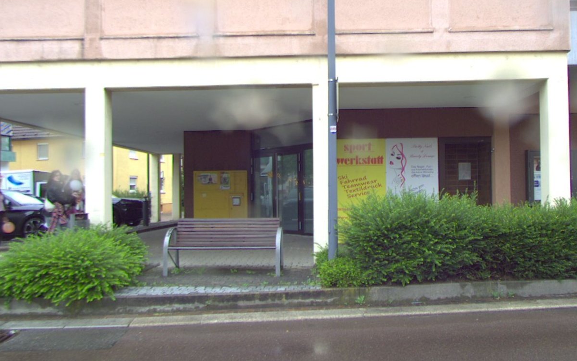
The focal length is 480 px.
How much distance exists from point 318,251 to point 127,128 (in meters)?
8.77

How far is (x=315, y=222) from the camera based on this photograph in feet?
26.7

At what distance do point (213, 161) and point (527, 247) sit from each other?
9.63 metres

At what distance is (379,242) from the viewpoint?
6462 millimetres

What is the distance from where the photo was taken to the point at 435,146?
1077 centimetres

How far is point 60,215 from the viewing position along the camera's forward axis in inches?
375

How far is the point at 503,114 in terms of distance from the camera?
10.5 m

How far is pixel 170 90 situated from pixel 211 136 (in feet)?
17.3

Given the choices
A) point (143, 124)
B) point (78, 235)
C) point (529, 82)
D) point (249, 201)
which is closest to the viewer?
point (78, 235)

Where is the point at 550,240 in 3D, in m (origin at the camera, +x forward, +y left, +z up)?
(6.60, -3.70, -0.81)

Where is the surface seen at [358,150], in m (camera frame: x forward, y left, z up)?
(10.89, -1.60, 0.66)

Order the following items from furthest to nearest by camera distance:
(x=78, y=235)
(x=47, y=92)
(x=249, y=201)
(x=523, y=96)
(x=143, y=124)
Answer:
(x=249, y=201)
(x=143, y=124)
(x=523, y=96)
(x=47, y=92)
(x=78, y=235)

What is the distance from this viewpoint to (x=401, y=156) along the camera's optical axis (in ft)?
35.4

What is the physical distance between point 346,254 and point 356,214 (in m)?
1.12

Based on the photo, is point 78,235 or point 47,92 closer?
point 78,235

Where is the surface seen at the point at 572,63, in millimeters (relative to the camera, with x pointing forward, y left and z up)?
(9259, -5640, 2226)

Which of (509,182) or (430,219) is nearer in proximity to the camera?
(430,219)

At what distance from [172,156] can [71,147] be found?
21182 mm

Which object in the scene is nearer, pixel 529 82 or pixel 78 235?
pixel 78 235

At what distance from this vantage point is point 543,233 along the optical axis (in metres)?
6.64

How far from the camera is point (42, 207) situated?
9.19 m

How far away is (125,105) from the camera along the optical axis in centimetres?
1059

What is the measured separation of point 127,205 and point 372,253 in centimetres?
1367
